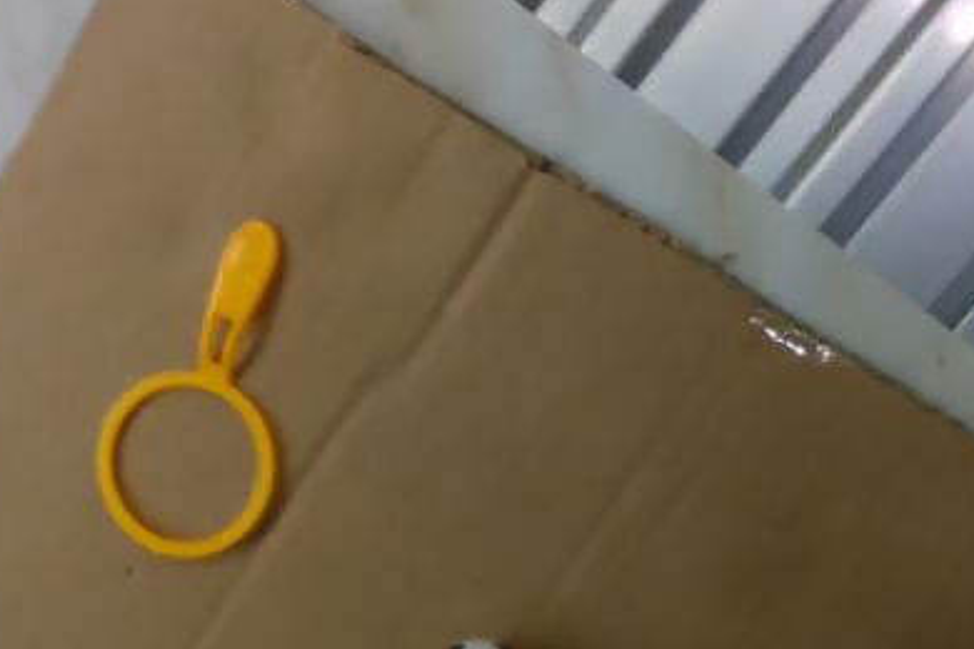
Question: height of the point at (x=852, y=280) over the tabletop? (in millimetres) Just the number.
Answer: 0

